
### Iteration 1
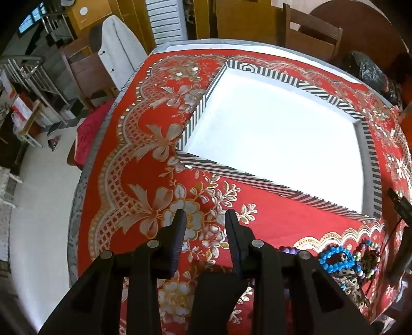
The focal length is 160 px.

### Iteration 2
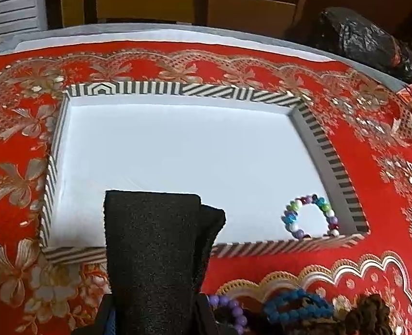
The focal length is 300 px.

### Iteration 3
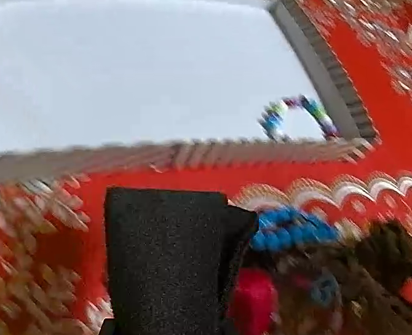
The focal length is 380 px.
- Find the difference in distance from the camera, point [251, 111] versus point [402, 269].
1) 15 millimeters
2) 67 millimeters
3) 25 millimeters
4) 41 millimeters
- 2)
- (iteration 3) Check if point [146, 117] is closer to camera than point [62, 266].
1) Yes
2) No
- 2)
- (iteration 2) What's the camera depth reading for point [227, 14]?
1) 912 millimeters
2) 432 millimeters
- 1)
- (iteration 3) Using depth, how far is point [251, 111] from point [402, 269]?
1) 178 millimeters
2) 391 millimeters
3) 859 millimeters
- 1)
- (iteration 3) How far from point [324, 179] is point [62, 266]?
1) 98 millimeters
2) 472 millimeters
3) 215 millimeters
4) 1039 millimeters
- 3)
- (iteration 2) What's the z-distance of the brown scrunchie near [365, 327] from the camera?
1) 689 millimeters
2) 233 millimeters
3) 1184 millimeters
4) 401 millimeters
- 2)
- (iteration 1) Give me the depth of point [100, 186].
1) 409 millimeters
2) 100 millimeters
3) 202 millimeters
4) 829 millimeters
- 3)
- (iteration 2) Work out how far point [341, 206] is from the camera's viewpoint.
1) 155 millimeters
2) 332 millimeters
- 2)
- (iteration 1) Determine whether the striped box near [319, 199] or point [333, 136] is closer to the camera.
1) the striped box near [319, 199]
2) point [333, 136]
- 1)
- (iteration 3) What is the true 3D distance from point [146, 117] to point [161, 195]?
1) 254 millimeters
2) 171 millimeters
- 2)
